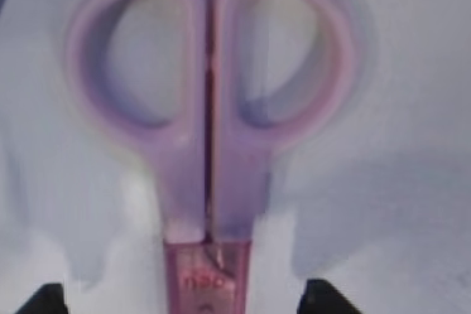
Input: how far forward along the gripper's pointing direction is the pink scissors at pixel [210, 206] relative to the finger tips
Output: 13 mm
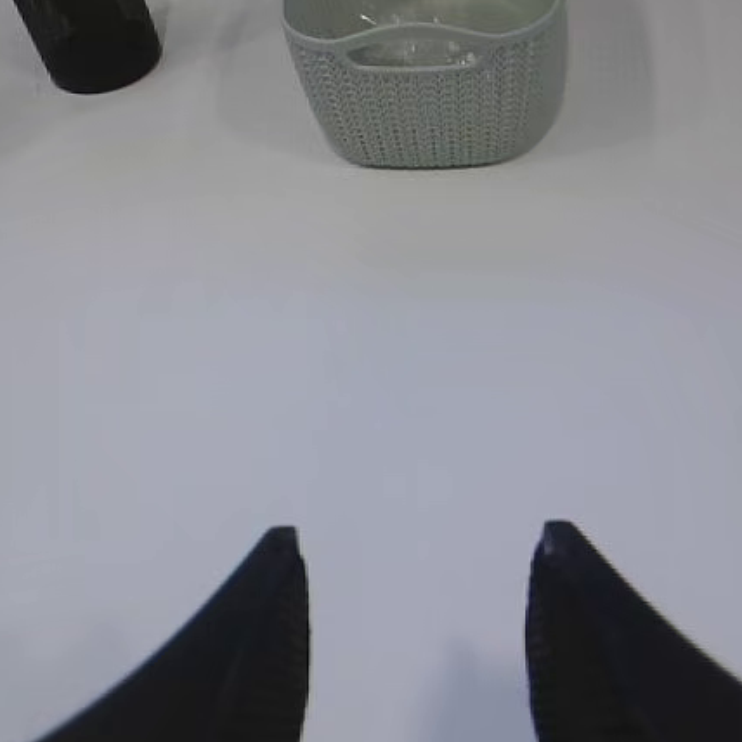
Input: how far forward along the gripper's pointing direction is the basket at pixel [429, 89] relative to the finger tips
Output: 372 mm
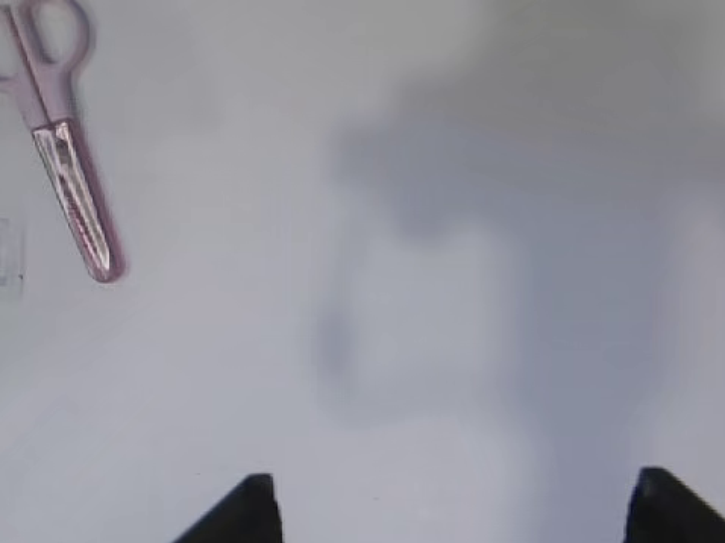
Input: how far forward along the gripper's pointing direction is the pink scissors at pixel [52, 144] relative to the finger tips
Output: 226 mm
